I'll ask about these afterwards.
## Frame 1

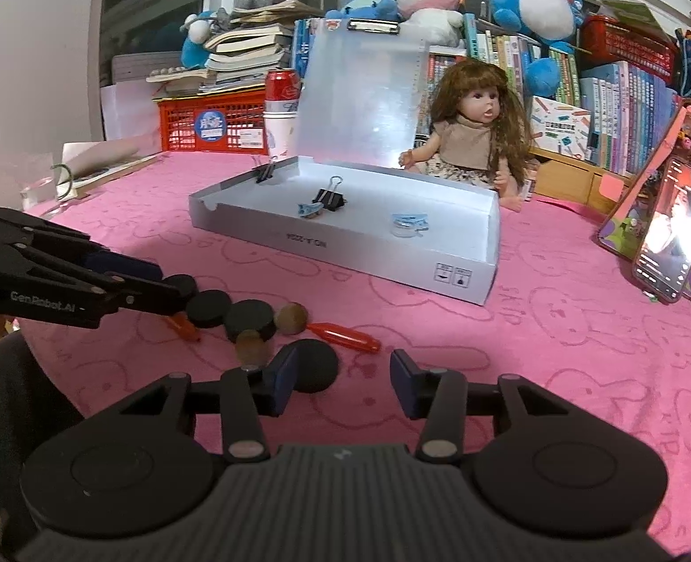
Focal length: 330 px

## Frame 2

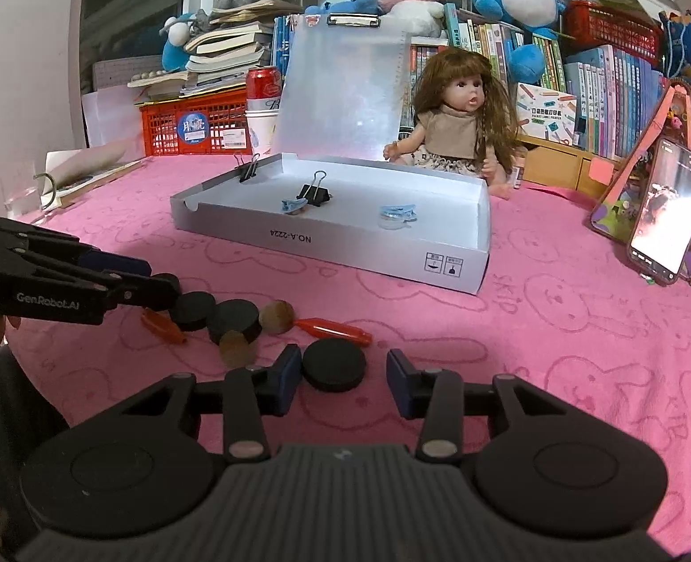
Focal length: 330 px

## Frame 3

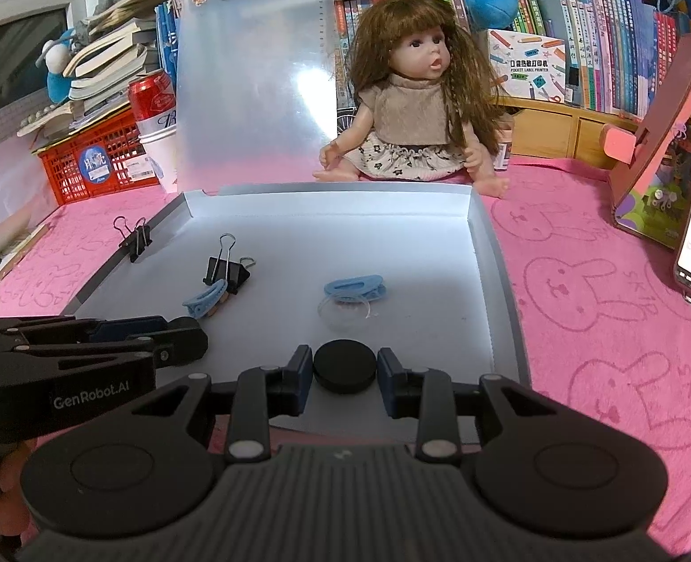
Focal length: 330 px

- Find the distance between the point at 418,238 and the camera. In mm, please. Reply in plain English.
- That's 262 mm.
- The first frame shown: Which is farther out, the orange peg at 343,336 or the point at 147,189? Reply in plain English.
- Looks like the point at 147,189.
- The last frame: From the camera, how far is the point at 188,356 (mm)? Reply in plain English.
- I'd say 168 mm.
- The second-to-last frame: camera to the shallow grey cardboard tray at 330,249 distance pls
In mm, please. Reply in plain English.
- I'd estimate 254 mm.
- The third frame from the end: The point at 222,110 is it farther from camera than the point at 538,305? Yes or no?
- yes
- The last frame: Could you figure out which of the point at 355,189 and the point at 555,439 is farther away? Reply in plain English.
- The more distant is the point at 355,189.
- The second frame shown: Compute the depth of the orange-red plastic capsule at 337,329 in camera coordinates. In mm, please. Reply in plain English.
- Around 186 mm.
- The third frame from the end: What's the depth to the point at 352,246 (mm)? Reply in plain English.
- 257 mm from the camera.
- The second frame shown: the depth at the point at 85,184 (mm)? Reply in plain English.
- 468 mm, roughly.
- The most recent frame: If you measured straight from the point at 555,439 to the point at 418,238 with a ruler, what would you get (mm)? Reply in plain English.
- Somewhere around 221 mm.
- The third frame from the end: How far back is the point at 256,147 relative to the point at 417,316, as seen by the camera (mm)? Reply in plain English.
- It's 430 mm farther away.
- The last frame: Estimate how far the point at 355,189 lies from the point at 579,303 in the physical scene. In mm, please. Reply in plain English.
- About 211 mm apart.
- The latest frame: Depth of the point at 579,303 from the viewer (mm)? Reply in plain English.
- Roughly 193 mm.
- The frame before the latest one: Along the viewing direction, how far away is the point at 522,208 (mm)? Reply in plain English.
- It's 404 mm away.
